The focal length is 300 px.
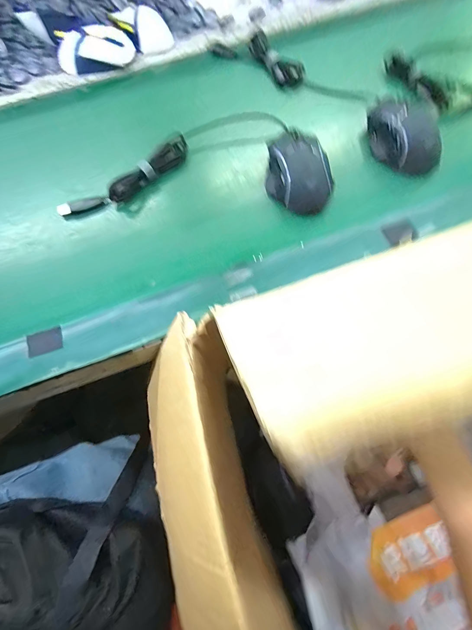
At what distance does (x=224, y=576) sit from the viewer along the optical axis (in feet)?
0.61

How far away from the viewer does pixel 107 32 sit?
17.97 inches

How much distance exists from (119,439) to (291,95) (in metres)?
0.58

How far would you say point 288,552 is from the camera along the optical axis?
0.40 meters

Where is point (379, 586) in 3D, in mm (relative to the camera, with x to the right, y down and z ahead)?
(170, 321, 352)

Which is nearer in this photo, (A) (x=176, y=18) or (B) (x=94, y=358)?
(B) (x=94, y=358)

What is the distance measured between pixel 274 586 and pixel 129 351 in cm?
35.4

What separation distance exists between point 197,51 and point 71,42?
0.19m

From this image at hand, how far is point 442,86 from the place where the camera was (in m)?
0.40

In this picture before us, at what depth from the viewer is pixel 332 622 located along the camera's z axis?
35.7 cm

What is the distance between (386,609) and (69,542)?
0.37 m

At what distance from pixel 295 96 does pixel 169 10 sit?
260mm

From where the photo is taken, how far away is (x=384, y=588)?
0.35 m

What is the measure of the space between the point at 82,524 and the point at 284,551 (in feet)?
0.86

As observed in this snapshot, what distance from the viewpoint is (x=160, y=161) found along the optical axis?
1.250 ft

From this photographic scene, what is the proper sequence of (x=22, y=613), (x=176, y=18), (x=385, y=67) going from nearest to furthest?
1. (x=22, y=613)
2. (x=385, y=67)
3. (x=176, y=18)

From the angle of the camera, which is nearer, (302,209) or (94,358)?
(94,358)

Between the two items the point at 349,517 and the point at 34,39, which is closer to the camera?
the point at 349,517

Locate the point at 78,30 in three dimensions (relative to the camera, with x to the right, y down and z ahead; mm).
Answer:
(-240, -432, 452)

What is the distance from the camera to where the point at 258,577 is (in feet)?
1.18

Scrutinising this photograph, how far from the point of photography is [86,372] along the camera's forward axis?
0.32 metres

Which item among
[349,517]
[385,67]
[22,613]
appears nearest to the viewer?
[22,613]

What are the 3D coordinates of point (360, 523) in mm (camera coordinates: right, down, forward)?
(159, 265, 378)
